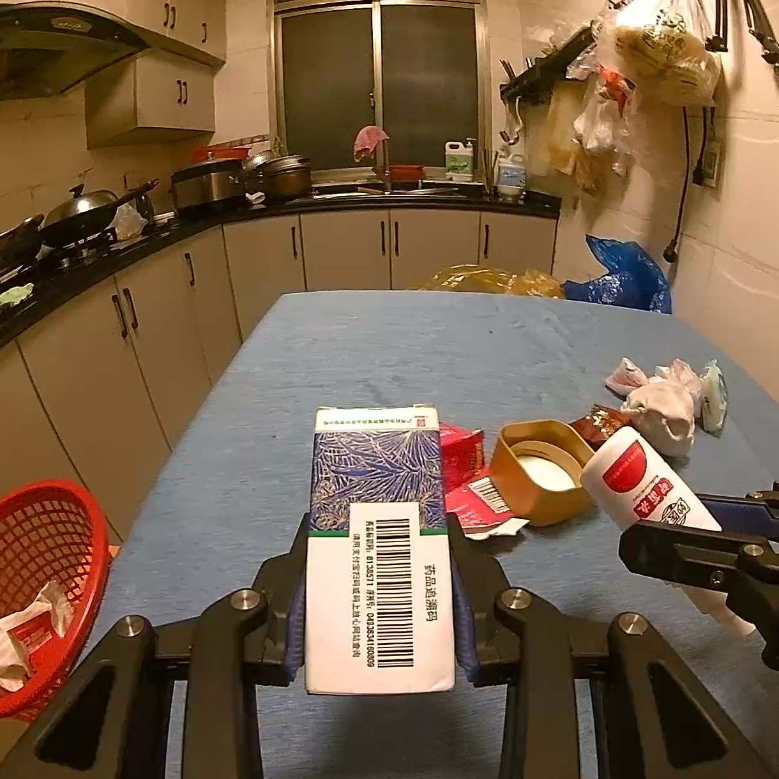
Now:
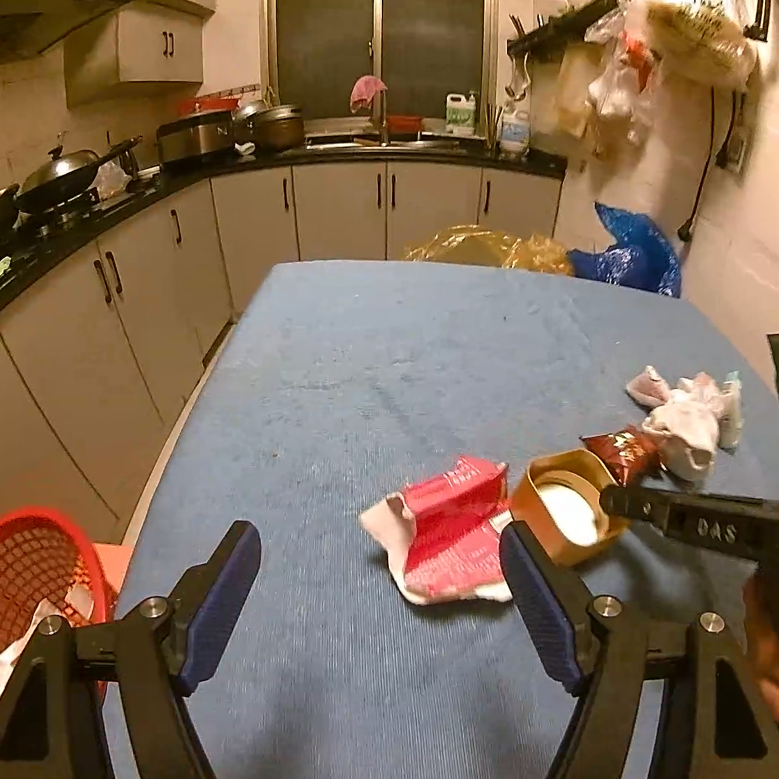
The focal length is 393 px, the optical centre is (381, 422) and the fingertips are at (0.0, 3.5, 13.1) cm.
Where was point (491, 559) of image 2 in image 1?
[470, 514]
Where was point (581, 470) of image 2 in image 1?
[556, 440]
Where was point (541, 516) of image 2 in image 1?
[517, 475]
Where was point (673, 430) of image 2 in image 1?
[648, 405]
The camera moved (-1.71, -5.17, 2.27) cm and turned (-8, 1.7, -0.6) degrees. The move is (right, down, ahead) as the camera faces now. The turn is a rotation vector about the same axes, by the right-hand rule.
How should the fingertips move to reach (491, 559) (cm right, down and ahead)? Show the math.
In image 1: (470, 514)
Lens distortion: small
Without the rotation = (470, 514) rotated by (8, -1.7, 0.6) degrees = (455, 458)
Disparity in y = 458 - 559 = -101 px
Pixels from centre = 458 - 422 = 36 px
Depth = (focal length * move down - pixels from centre * move ahead) / disparity = (393 * (-5.17) - 36 * 2.27) / (-101) = (-2031.81 - 81.72) / (-101) = -2113.53 / (-101) = 20.9 cm
Right of the camera: about 6.3 cm
Down from the camera: about 7.8 cm
Offset = (right, down, depth) - fingertips = (6.3, 7.8, 20.9) - (0.0, 3.5, 13.1) = (6.3, 4.3, 7.8) cm
Would the fingertips close on that exact spot? no
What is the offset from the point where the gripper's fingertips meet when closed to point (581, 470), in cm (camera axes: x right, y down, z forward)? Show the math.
In image 1: (556, 440)
Lens distortion: large, but it mostly cancels out here
Without the rotation = (556, 440) rotated by (8, -1.7, 0.6) degrees = (543, 387)
Disparity in y = 387 - 470 = -83 px
Pixels from centre = 387 - 422 = -35 px
Depth = (focal length * move down - pixels from centre * move ahead) / disparity = (393 * (-5.17) - (-35) * 2.27) / (-83) = (-2031.81 - (-79.45)) / (-83) = -1952.36 / (-83) = 23.5 cm
Right of the camera: about 13.3 cm
Down from the camera: about 3.2 cm
Offset = (right, down, depth) - fingertips = (13.3, 3.2, 23.5) - (0.0, 3.5, 13.1) = (13.3, -0.3, 10.4) cm
Would the fingertips close on that exact spot? no
